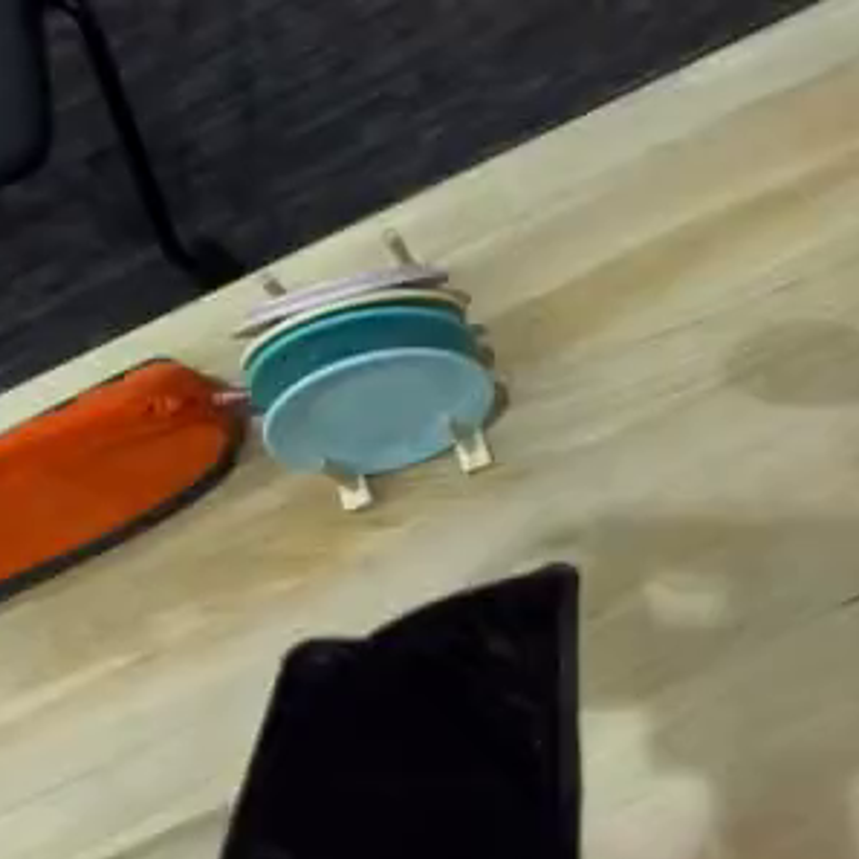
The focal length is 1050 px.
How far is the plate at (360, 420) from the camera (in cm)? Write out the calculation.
True size ~ 11.4 cm
Edge pixels: (264, 441), (491, 384)
Size in pixels = sqrt((491 - 264)**2 + (441 - 384)**2) = 234 px
Distance = focal length * true size / size in pixels = 1050 * 11.4 / 234 = 51.2 cm
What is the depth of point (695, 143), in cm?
60.5
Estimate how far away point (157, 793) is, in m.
0.570
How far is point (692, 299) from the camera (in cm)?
59.0
